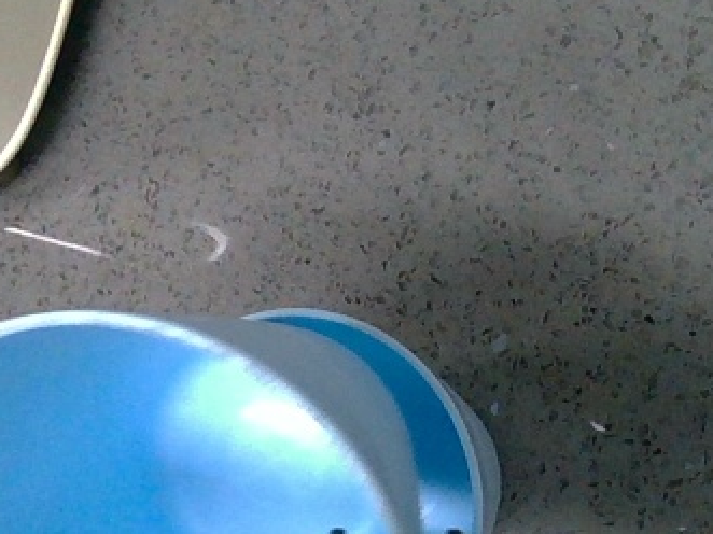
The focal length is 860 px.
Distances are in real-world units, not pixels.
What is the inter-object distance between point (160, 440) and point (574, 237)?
0.13 m

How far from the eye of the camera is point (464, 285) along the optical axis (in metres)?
0.24

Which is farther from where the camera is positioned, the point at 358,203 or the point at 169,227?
the point at 169,227

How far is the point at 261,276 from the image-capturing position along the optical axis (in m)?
0.27

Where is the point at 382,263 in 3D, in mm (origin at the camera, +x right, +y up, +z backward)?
(7, 1, -252)

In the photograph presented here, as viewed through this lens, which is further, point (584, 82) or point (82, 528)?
point (584, 82)

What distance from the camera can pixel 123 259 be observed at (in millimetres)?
283

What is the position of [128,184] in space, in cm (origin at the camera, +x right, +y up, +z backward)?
(-7.7, 2.7, -28.7)

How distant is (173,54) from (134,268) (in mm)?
72

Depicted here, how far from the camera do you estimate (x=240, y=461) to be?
172 mm

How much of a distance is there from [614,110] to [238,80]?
116 millimetres

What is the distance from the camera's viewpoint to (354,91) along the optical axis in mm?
265

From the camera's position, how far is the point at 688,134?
0.23 metres

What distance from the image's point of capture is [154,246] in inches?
11.01

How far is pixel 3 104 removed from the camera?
0.900 ft

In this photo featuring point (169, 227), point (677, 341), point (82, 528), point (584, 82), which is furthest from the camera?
point (169, 227)

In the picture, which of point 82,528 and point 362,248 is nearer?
point 82,528

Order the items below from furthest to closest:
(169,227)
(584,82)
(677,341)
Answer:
(169,227) → (584,82) → (677,341)

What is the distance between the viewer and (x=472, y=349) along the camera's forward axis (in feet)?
0.78

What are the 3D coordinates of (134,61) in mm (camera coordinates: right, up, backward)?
(-75, 69, -294)

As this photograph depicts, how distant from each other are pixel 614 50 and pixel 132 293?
16.2 centimetres

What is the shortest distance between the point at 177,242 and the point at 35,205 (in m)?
0.06

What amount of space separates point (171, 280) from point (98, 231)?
0.113 ft
